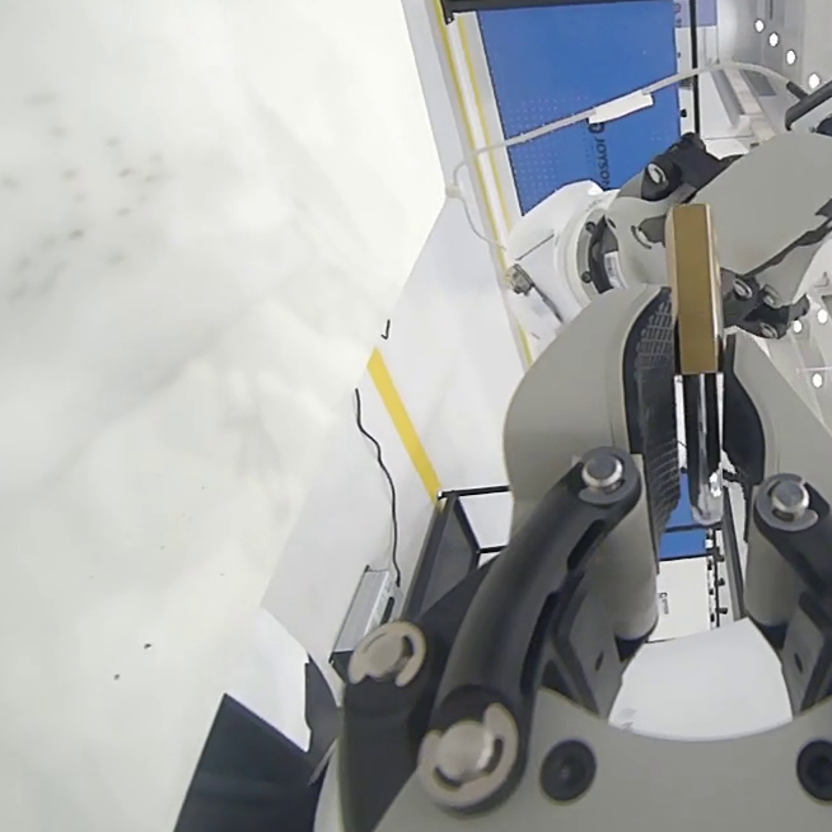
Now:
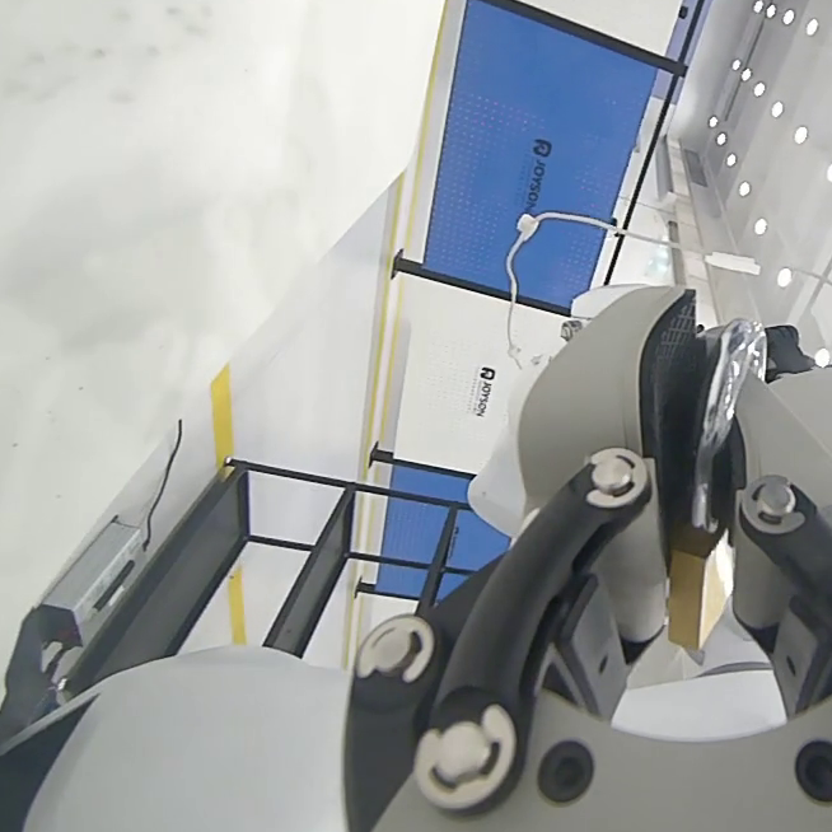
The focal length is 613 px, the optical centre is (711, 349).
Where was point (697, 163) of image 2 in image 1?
[758, 74]
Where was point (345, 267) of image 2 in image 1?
[469, 300]
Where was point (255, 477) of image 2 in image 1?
[465, 501]
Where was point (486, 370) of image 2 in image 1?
hidden
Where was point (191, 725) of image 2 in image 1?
hidden
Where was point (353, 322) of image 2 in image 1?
[498, 345]
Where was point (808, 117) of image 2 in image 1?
out of view
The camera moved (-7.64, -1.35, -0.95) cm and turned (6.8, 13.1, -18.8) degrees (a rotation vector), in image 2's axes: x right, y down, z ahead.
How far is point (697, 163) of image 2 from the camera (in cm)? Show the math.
Match in image 1: (758, 74)
Lens distortion: small
With the camera's turn undone = (758, 74) rotated by (-6.8, -13.1, 18.8) degrees = (691, 164)
Disparity in x = 691 - 697 = -6 px, too small to triangulate
Estimated depth ~ 907.4 cm
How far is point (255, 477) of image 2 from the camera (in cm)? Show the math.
Match in image 1: (465, 501)
Lens distortion: too large to triangulate
Estimated depth ~ 204.8 cm
